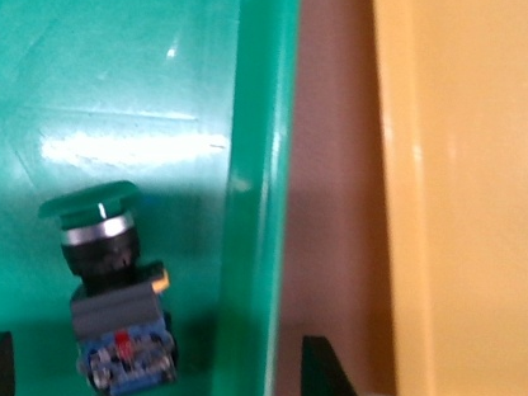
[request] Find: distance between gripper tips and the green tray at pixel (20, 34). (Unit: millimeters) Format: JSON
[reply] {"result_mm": 143}
